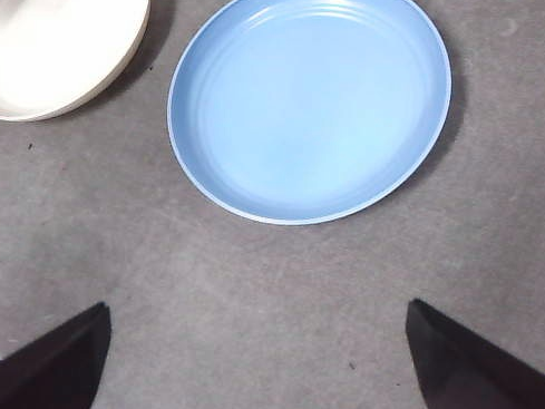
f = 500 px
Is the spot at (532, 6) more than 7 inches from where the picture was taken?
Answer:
yes
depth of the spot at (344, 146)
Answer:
about 14.0 inches
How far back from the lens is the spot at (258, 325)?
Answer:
about 13.1 inches
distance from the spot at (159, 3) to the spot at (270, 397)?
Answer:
about 13.3 inches
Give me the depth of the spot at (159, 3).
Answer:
about 17.3 inches
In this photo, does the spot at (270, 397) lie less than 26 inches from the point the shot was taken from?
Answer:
yes
